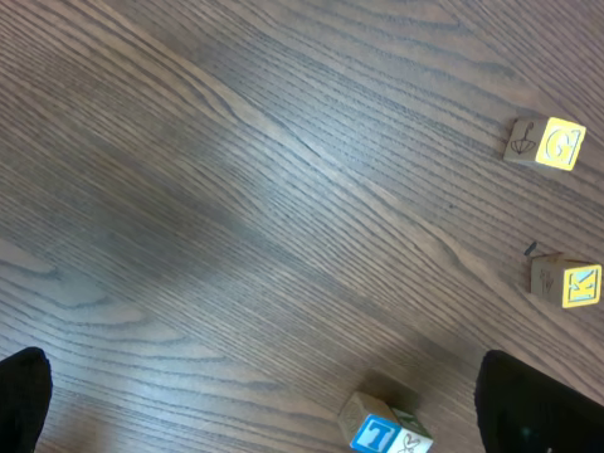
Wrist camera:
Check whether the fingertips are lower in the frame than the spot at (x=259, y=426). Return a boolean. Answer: False
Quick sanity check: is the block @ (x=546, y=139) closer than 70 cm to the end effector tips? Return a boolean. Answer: True
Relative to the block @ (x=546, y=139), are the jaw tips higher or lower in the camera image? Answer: Lower
